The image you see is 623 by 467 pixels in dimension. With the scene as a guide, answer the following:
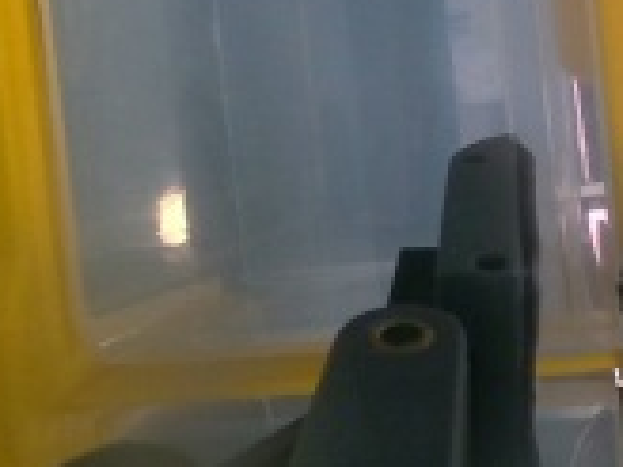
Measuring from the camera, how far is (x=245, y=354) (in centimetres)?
10.8

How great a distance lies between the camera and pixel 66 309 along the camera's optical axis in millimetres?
110

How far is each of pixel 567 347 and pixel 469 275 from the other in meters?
0.02

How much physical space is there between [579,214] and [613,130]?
10mm

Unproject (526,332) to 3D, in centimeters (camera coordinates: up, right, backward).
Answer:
(-0.9, 2.0, -7.7)

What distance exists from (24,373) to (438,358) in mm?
57

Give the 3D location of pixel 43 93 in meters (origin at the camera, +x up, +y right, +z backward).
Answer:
(0.017, -0.031, -0.107)

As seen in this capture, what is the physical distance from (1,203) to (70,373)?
0.072 feet

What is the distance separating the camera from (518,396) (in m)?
0.08

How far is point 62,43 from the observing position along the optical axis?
0.11 meters

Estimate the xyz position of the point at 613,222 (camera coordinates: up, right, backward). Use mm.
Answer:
(1, 33, -87)

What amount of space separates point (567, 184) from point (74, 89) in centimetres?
6.3

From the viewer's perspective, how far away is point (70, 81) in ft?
0.36

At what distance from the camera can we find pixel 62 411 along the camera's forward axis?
0.11m

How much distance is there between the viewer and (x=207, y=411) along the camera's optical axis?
0.11m

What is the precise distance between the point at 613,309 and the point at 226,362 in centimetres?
4.8

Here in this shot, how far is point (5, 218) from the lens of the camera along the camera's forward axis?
0.345ft

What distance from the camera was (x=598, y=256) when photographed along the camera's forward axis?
0.09 m
